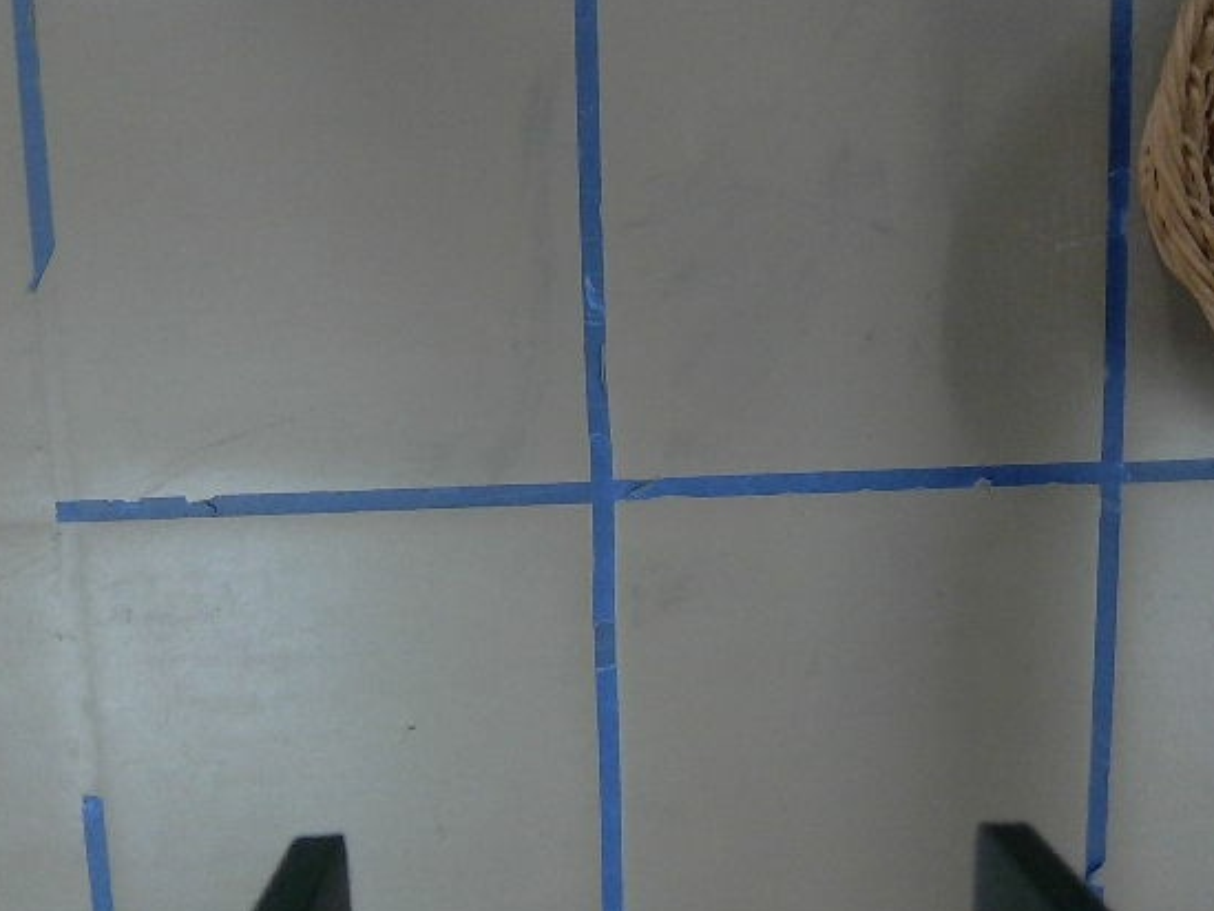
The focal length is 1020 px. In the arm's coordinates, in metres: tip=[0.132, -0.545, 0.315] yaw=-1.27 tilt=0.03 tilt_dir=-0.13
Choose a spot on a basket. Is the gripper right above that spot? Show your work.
Basket: pixel (1190, 118)
Spot straight below the gripper: (600, 562)
Error right in the image ≈ 0.225 m
Error up in the image ≈ 0.177 m
Image right, in the arm's axes = (cos(yaw), sin(yaw)) = (cos(-1.27), sin(-1.27)) = (0.296, -0.955)
Image up, in the arm's axes = (-sin(yaw), cos(yaw)) = (0.955, 0.296)
Move = error right * image right + error up * image up = 0.225 * (0.296, -0.955) + 0.177 * (0.955, 0.296) = (0.236, -0.162) m
New position = tip + move = (0.132, -0.545) + (0.236, -0.162) = (0.368, -0.707) m
Length of the move = sqrt(0.236^2 + (-0.162)^2) = 0.286 m
Lined up (within 0.02 m)? 0.286 >= 0.02, so no
